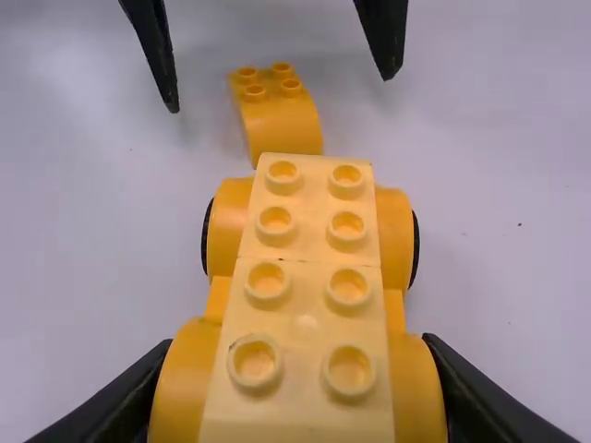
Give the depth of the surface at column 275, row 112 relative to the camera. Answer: 6.0 in
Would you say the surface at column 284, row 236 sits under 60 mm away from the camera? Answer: No
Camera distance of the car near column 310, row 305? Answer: 2.8 in
